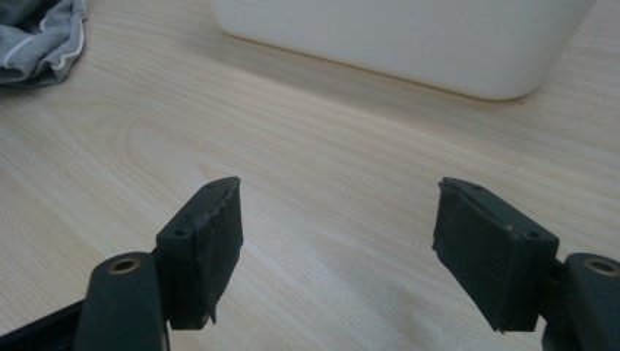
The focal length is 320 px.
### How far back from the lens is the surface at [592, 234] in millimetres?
145 millimetres.

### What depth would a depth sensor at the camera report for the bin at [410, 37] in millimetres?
191 millimetres from the camera.

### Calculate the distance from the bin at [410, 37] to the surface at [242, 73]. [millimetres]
The distance is about 126 millimetres.

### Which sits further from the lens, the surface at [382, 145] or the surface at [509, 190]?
The surface at [382, 145], by depth.

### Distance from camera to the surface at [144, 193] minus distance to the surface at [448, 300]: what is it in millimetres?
The surface at [144, 193] is farther by 51 millimetres.

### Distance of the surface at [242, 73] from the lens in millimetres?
246 millimetres.

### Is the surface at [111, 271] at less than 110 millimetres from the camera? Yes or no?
Yes

